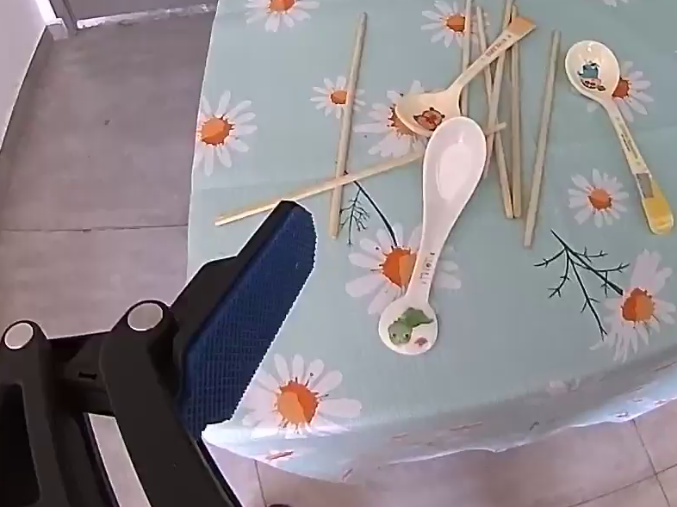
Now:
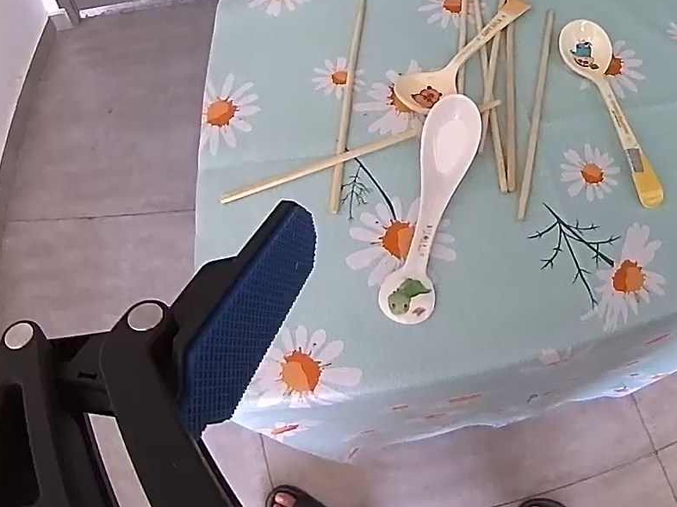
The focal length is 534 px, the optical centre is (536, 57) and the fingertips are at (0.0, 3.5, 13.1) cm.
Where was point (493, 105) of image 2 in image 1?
[498, 128]
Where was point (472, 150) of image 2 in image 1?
[476, 174]
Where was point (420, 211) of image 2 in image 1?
[422, 237]
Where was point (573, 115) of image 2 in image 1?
[580, 139]
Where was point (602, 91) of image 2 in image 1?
[610, 114]
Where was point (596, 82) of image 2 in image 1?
[604, 104]
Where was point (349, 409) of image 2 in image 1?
[346, 439]
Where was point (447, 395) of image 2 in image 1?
[449, 425]
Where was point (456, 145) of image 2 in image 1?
[459, 169]
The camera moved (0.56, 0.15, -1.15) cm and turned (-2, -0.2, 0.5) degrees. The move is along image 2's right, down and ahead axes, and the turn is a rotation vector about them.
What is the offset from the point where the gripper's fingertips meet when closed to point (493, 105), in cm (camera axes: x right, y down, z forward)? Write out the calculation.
In image 1: (498, 128)
Lens distortion: small
Without the rotation = (498, 128) rotated by (2, 0.2, -0.5) degrees = (501, 109)
Shift in x = 501 − 493 = 8 px, too small to triangulate
Depth by eye ≈ 35.8 cm
Right of the camera = (x − centre x) × depth ÷ focal length = (493 − 536) × 35.8 ÷ 534 = -2.9 cm
Down from the camera = (y − centre y) × depth ÷ focal length = (105 − 57) × 35.8 ÷ 534 = 3.2 cm
Offset = (right, down, depth) − fingertips = (-2.9, 3.2, 35.8) − (0.0, 3.5, 13.1) = (-2.9, -0.3, 22.7) cm
Between the fingers? no
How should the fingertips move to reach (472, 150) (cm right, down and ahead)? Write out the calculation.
In image 1: (476, 174)
Lens distortion: small
Without the rotation = (476, 174) rotated by (2, 0.2, -0.5) degrees = (479, 155)
Shift in x = 479 − 472 = 7 px, too small to triangulate
Depth by eye ≈ 32.3 cm
Right of the camera = (x − centre x) × depth ÷ focal length = (472 − 536) × 32.3 ÷ 534 = -3.9 cm
Down from the camera = (y − centre y) × depth ÷ focal length = (150 − 57) × 32.3 ÷ 534 = 5.6 cm
Offset = (right, down, depth) − fingertips = (-3.9, 5.6, 32.3) − (0.0, 3.5, 13.1) = (-3.9, 2.1, 19.2) cm
Between the fingers? no
